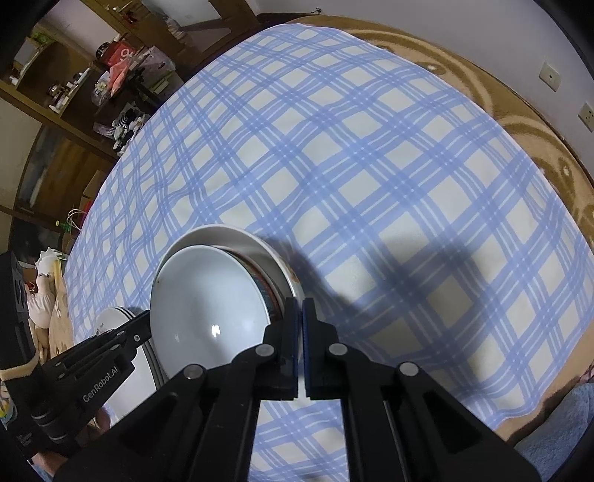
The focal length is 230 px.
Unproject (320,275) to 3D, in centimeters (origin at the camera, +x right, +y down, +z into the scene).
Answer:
(1.9, 2.2, 17.0)

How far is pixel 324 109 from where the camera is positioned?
204 millimetres

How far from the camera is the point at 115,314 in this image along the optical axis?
0.732ft

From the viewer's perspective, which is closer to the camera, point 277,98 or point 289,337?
point 289,337

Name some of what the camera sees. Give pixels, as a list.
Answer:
- tan patterned blanket [538,148]

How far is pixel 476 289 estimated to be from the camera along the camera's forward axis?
0.128 metres

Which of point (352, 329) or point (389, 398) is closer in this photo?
point (389, 398)

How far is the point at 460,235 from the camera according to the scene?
0.139m

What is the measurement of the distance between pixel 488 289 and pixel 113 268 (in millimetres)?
473

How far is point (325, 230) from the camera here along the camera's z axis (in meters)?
0.176

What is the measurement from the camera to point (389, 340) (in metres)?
0.143

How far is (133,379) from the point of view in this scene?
23.0cm

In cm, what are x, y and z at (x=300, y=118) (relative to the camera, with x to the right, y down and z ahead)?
(0.5, -13.2, 21.1)

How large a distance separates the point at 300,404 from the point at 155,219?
0.875 ft

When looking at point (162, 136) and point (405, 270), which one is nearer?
point (405, 270)

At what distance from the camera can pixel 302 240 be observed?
18.1 cm

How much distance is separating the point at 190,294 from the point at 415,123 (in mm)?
239

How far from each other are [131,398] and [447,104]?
1.852ft
